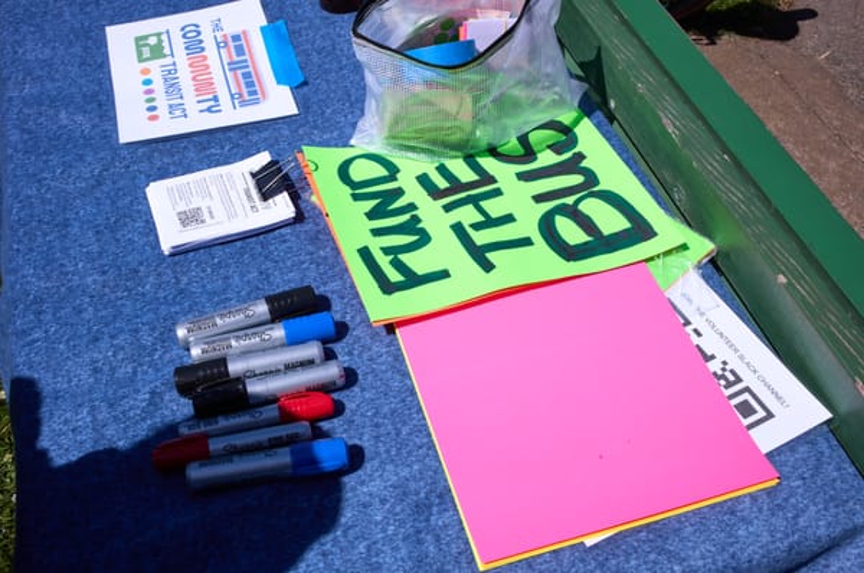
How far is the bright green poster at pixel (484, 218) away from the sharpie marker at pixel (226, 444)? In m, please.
They're about 0.35 metres apart.
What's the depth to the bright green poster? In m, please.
I'd estimate 1.31 metres.
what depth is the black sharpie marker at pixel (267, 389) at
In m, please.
Estimated at 1.17 metres.
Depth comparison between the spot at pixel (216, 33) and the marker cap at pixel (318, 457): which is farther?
The spot at pixel (216, 33) is further away.
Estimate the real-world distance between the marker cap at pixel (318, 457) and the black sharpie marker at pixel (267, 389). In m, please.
I'd say 0.08 metres.
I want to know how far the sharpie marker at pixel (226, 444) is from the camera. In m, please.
I'd estimate 1.14 metres.
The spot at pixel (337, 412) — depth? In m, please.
Roughly 1.18 metres from the viewpoint.
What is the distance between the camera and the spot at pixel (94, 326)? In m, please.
The depth is 1.25 metres.
